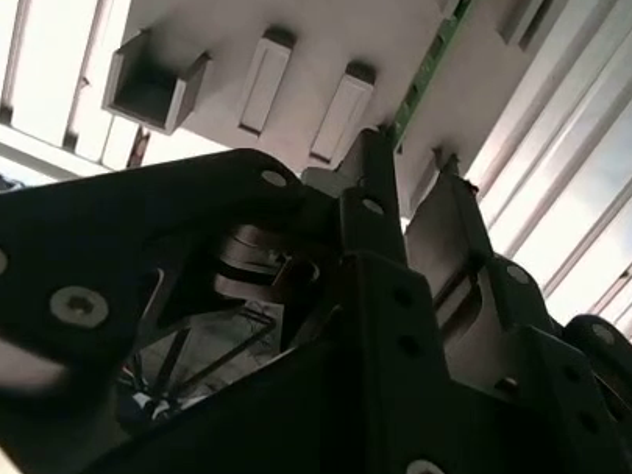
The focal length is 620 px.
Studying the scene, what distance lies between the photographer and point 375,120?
0.347 metres

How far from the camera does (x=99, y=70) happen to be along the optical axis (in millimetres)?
362

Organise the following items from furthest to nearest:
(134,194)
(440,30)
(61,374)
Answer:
(440,30), (134,194), (61,374)

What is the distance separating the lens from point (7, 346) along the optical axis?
69mm

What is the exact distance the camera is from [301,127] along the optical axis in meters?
0.354

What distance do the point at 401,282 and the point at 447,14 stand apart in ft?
0.762

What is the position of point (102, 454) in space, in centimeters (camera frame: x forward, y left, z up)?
(7.1, 2.4, -2.4)

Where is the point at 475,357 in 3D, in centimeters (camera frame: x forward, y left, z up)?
(11.2, -2.9, -2.2)

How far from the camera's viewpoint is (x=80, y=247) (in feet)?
0.275

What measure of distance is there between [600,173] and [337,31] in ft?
0.577

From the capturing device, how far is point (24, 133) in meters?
0.390

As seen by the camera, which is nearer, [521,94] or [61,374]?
[61,374]

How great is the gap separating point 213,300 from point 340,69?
24.8cm

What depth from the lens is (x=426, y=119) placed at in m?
0.344

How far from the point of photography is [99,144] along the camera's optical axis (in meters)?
0.386

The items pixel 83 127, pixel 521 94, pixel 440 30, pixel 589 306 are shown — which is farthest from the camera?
pixel 589 306

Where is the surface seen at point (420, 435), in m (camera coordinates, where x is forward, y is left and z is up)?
(0.071, -0.012, -0.023)

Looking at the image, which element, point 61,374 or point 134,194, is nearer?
point 61,374

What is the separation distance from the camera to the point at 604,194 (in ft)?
1.188

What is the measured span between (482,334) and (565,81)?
0.263 meters

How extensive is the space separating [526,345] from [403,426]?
0.036 m

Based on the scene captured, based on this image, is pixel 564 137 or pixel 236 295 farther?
pixel 564 137
